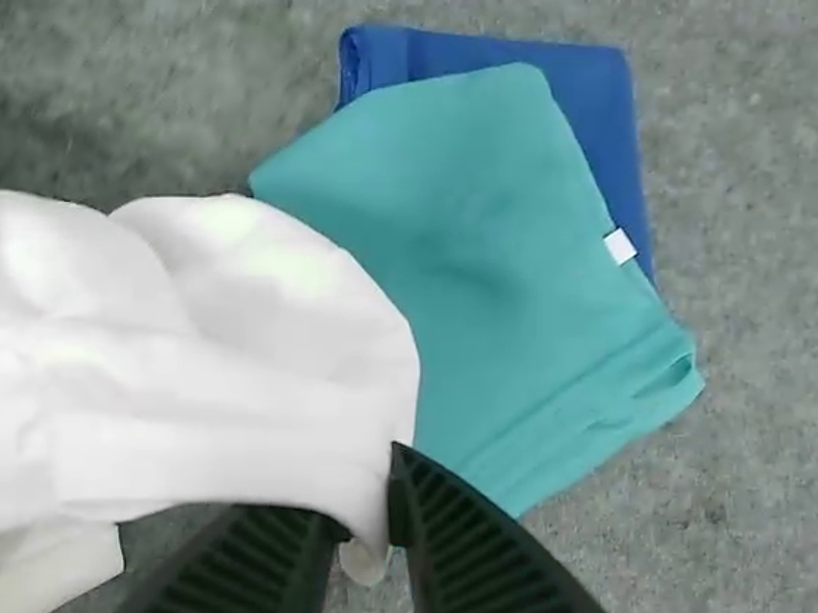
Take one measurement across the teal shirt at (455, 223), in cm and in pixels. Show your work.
Physical size ≈ 17.1 cm
Opposite edges: (371, 91), (605, 459)
Size in pixels = sqrt((605 - 371)^2 + (459 - 91)^2) = 436 px
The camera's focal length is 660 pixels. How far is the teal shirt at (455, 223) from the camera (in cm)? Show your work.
Distance from the camera = focal length * physical size / size in pixels = 660 * 17.1 / 436 = 25.9 cm
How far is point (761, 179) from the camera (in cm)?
35.8
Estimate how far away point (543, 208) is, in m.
0.268
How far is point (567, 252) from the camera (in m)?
0.271
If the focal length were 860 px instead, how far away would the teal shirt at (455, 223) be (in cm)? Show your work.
Distance from the camera = focal length * physical size / size in pixels = 860 * 17.1 / 436 = 33.7 cm
